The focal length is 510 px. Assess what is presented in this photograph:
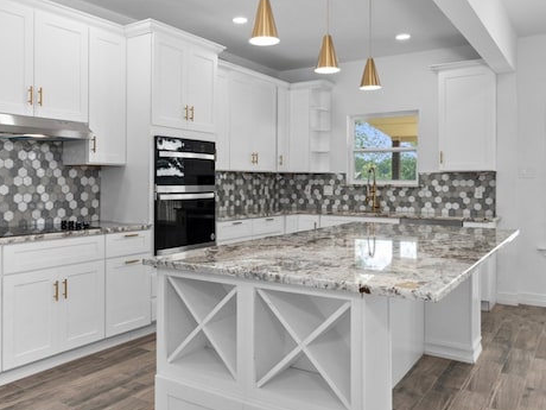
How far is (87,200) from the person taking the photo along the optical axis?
417 cm

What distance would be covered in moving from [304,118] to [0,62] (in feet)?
11.9

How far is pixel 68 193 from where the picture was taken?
4015mm

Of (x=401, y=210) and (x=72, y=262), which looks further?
(x=401, y=210)

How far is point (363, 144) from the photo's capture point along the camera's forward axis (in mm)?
6267

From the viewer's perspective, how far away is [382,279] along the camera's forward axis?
1.73 metres

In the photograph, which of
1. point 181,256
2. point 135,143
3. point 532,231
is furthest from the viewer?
point 532,231

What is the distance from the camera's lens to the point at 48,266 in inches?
126

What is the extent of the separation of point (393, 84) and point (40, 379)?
4729 mm

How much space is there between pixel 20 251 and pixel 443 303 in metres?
2.79

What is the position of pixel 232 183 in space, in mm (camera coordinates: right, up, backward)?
(-481, 249, -5896)

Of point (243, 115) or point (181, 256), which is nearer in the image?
point (181, 256)

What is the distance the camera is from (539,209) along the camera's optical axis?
5300 mm

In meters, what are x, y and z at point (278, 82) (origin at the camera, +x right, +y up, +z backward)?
(0.06, 1.44, -5.98)

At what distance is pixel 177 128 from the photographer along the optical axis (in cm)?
419

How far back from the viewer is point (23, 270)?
3.06 m

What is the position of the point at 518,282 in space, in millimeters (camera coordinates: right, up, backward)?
(2528, -798, -5419)

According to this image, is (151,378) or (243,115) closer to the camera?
(151,378)

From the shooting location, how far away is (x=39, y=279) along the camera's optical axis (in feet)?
10.4

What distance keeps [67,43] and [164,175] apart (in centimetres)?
120

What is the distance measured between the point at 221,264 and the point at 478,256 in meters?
1.20

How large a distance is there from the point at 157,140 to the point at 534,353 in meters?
3.23

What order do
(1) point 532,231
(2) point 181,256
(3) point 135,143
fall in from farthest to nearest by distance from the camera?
(1) point 532,231
(3) point 135,143
(2) point 181,256
